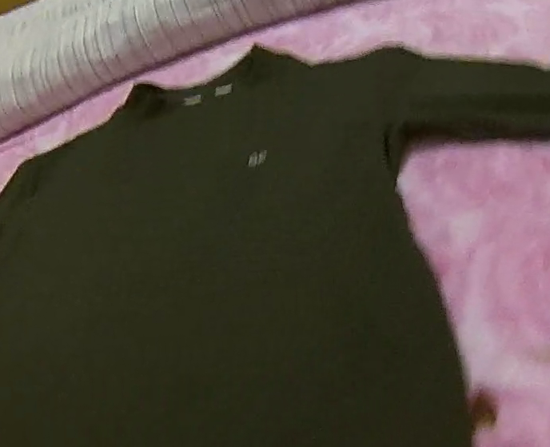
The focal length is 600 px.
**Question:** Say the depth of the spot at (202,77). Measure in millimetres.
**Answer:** Roughly 737 millimetres.

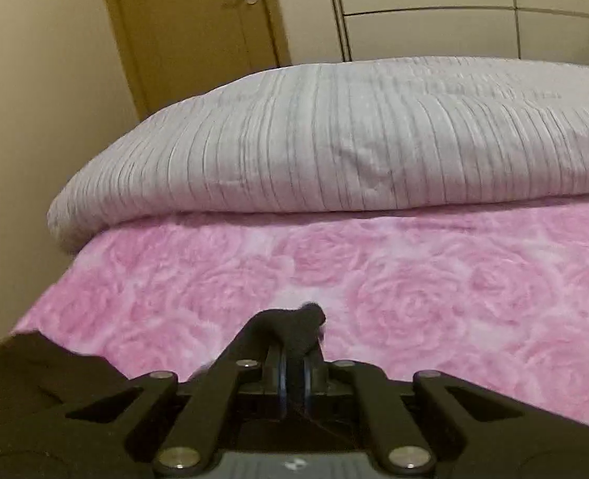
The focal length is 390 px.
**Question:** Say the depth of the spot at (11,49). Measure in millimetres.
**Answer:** Roughly 1105 millimetres.

